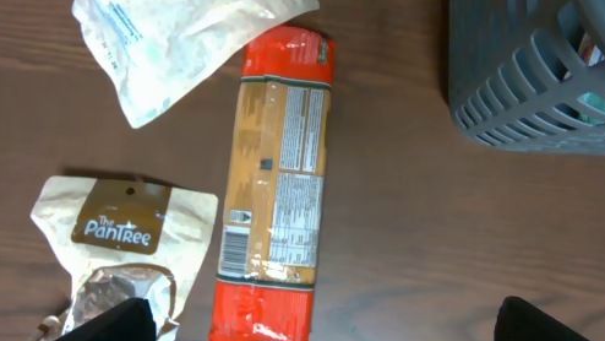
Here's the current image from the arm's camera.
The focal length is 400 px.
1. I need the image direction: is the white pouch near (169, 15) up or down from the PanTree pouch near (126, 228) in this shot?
Up.
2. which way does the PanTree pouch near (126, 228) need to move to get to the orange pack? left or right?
Right.
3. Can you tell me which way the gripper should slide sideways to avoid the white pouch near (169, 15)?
Right.
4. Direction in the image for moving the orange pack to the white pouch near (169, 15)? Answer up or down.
Up.
